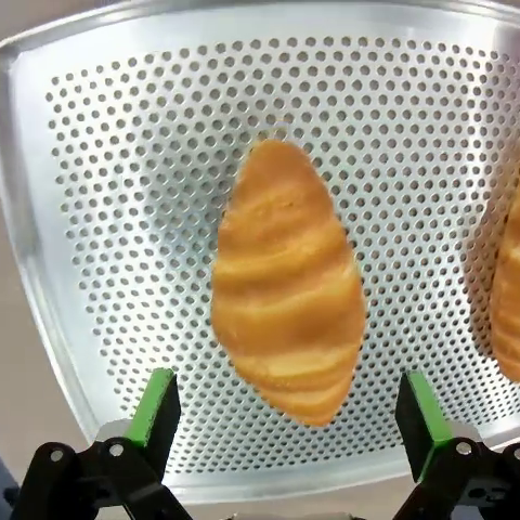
With x growing to the right, is centre_x minus the perforated metal tray at (129, 108)'s x less than zero? No.
Viewed in portrait after a clockwise quarter-turn, does the perforated metal tray at (129, 108) lie toward the top or bottom? Top.
